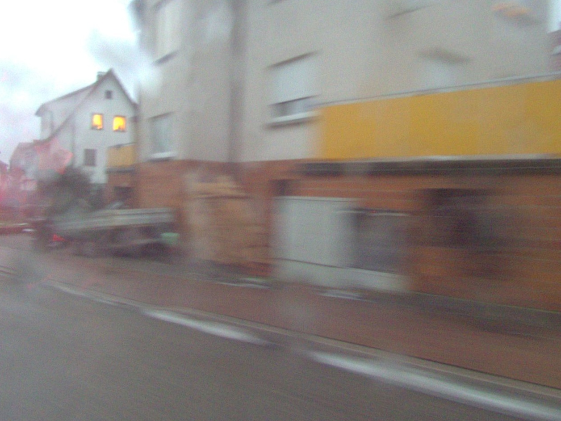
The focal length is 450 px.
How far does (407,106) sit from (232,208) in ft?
15.9

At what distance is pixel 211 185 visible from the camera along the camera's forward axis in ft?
36.0

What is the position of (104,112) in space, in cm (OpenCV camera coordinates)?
(-1142, -615, 2764)

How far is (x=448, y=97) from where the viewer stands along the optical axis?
6.40m

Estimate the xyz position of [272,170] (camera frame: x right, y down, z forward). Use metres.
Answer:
(-0.21, -0.91, 10.44)

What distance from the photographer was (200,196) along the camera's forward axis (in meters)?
10.4

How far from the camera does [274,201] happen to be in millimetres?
10463

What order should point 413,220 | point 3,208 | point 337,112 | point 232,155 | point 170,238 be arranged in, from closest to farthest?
point 413,220 → point 337,112 → point 170,238 → point 232,155 → point 3,208

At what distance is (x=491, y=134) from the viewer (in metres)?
6.10

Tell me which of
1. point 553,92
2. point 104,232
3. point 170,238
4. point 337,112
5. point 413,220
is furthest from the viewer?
point 104,232

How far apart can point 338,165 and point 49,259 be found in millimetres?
7734

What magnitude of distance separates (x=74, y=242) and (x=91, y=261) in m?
1.38

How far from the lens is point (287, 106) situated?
10462 millimetres

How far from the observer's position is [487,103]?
20.1ft

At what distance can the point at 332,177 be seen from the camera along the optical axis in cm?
721

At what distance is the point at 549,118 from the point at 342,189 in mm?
2717

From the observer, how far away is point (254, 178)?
1095cm

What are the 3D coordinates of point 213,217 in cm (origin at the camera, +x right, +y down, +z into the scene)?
(-154, 16, 1003)

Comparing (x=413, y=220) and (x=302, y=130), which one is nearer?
(x=413, y=220)

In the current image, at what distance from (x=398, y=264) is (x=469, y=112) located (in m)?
2.18

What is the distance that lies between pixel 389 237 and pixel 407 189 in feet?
2.47

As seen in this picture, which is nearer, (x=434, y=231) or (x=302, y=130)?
(x=434, y=231)

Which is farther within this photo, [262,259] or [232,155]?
[232,155]
